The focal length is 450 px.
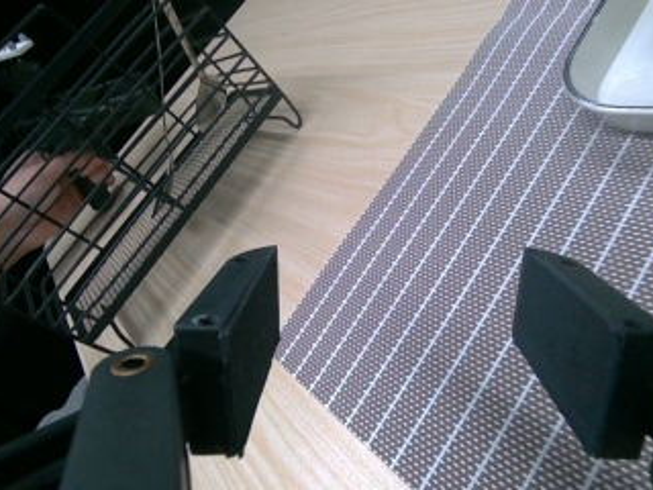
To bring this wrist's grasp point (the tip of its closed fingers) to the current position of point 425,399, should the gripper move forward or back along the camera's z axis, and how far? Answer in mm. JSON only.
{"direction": "forward", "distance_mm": 41}

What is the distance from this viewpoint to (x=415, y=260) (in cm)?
18.9

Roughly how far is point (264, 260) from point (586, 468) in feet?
0.334

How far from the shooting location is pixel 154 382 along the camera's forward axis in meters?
0.063

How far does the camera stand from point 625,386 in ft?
0.211

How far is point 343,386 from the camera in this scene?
177 mm

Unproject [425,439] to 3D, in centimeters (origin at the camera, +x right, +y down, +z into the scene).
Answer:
(3.3, 6.5, 14.5)

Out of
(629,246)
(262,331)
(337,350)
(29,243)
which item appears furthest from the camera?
(29,243)

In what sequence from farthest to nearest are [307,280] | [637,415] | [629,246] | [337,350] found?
1. [307,280]
2. [337,350]
3. [629,246]
4. [637,415]

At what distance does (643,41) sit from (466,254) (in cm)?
11.3

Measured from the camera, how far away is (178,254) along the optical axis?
333mm

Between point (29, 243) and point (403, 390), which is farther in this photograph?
point (29, 243)

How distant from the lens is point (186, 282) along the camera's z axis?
30.3 cm

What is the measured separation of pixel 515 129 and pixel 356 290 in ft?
0.334

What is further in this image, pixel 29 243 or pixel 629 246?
pixel 29 243

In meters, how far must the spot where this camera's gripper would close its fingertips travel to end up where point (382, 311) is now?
0.077

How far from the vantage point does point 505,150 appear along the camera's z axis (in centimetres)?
19.1

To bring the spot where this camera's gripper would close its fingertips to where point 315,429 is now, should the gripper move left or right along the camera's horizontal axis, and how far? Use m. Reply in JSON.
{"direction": "left", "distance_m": 0.020}

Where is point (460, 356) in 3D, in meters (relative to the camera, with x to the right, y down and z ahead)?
(0.047, 0.039, 0.153)

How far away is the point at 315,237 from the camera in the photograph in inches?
9.53

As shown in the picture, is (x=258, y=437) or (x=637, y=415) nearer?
(x=637, y=415)

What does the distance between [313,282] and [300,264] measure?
0.060 feet

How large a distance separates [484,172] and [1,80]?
42.0cm

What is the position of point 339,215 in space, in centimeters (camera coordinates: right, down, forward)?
(0.8, -1.6, 23.9)

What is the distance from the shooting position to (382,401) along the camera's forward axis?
16.3 centimetres

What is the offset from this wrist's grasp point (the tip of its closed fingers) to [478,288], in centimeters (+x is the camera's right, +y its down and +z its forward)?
(4.1, 1.0, 5.1)

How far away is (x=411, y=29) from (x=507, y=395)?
0.845 feet
